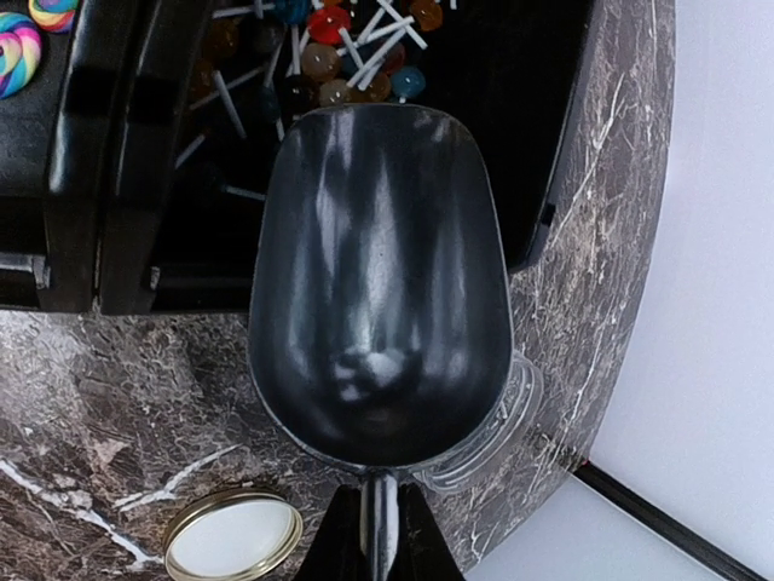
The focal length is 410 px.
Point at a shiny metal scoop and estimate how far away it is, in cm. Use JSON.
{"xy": [380, 315], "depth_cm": 8.7}
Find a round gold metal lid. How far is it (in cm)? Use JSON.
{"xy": [232, 535], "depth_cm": 20.0}
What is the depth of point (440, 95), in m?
0.143
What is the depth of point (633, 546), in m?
0.566
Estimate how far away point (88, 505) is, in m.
0.143
